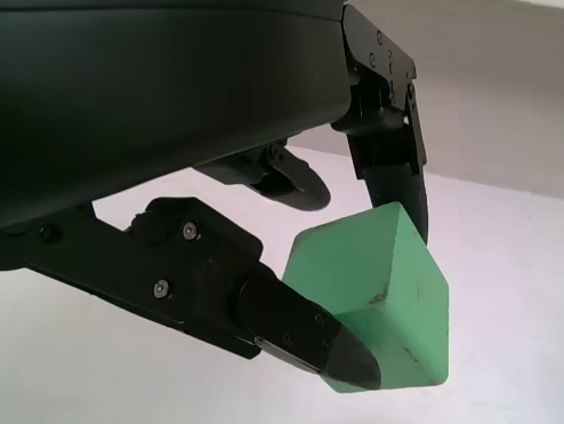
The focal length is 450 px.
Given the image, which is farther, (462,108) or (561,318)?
(462,108)

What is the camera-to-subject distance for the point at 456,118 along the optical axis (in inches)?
22.24

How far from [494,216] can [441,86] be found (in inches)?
6.95

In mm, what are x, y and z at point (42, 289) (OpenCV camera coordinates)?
(-195, 63, 376)

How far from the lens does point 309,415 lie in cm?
30.2

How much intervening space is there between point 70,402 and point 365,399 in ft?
0.646

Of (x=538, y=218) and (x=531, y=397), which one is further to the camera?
(x=538, y=218)

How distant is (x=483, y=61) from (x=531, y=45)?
0.177 ft

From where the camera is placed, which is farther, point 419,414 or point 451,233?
point 451,233

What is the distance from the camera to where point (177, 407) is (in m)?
0.301

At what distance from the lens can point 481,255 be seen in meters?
0.438

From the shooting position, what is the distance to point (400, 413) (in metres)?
0.308

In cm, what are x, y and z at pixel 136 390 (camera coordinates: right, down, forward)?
(-9.9, 12.1, 31.0)

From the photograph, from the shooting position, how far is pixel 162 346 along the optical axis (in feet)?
1.122

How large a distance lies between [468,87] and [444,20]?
88 millimetres

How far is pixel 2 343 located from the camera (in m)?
0.327

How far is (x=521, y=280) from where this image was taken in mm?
417

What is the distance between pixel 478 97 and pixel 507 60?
0.175 ft

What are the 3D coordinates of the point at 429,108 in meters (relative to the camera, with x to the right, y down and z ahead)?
(0.191, -0.134, 0.566)

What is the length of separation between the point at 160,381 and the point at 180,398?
0.070 ft

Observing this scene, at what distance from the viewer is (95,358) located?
328mm
